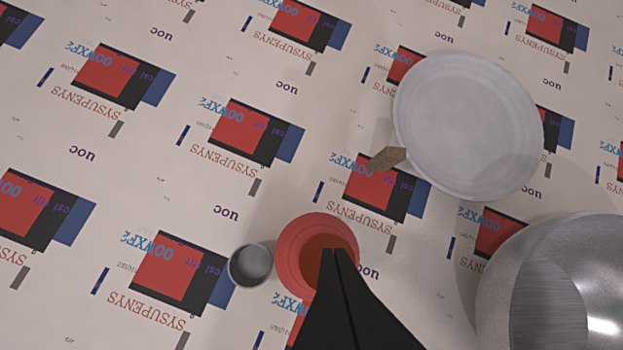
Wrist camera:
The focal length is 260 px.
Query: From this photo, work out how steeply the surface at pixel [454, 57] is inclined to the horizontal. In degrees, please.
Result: 34
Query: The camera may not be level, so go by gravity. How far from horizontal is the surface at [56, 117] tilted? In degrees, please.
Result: 0
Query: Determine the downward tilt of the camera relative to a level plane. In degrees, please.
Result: 76
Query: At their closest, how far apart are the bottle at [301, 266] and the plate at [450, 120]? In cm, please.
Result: 11.3
